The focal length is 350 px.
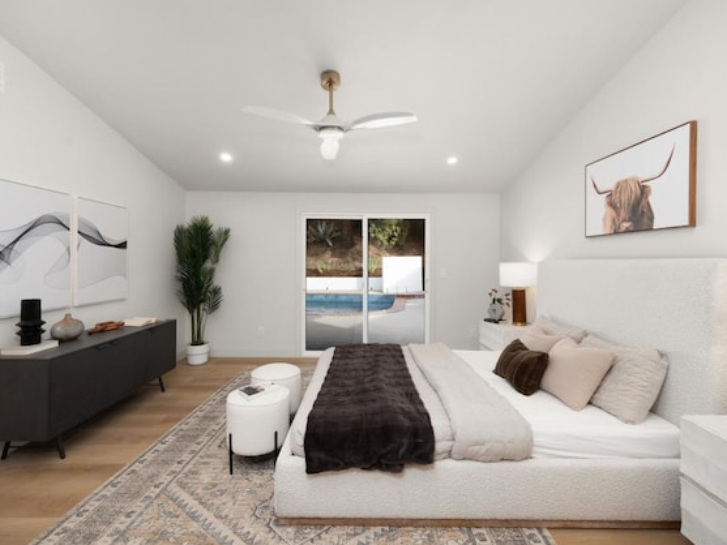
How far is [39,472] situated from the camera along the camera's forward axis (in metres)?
2.28

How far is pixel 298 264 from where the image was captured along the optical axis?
5037 mm

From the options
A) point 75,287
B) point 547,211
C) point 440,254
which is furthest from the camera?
point 440,254

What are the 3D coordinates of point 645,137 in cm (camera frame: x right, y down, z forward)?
(197, -94, 242)

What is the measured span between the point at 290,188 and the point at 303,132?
1.32 m

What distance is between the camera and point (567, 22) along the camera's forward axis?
2.31 meters

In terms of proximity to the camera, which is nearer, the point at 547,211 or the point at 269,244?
the point at 547,211

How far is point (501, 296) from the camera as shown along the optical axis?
190 inches

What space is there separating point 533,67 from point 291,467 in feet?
10.5

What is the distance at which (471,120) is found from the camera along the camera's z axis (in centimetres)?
337

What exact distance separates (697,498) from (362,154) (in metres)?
3.74

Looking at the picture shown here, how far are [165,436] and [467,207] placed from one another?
14.4ft

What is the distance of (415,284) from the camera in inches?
202

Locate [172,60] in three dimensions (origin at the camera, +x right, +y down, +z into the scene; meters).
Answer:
(-1.46, -1.63, 2.71)

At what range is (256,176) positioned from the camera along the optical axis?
15.0 feet

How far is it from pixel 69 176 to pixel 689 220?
15.2 feet

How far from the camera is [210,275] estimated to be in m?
4.72

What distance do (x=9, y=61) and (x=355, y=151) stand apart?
2.82m

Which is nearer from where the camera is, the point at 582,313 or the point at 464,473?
the point at 464,473

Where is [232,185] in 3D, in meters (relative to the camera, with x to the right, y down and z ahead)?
(-1.79, -1.19, 4.84)

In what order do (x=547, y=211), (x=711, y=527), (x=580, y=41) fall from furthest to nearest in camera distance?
(x=547, y=211)
(x=580, y=41)
(x=711, y=527)

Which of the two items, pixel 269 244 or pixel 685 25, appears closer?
pixel 685 25

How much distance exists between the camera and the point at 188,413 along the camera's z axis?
10.3 ft
